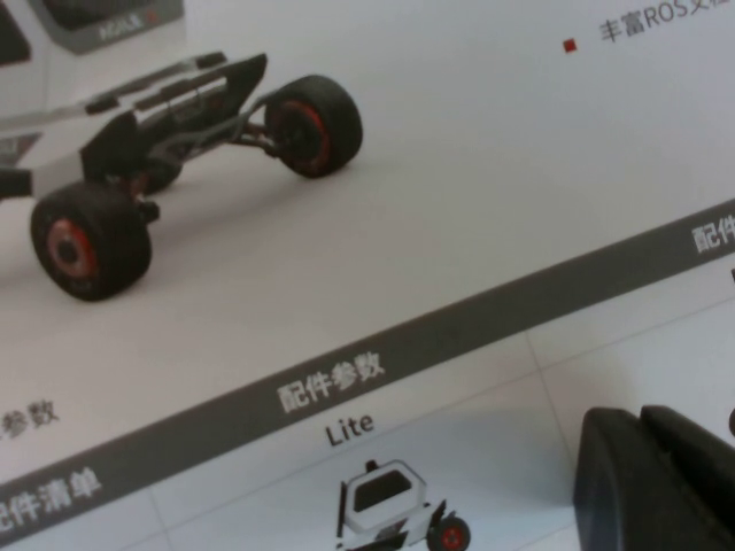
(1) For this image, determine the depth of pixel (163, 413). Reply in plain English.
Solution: Its depth is about 10.9 cm.
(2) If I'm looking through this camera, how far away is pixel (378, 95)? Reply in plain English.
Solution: Somewhere near 11.8 cm.
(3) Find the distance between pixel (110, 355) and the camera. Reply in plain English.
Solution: Somewhere near 10.9 cm.
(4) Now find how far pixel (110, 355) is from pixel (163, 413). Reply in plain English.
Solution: Approximately 1.2 cm.
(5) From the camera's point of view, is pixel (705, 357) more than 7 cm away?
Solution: Yes
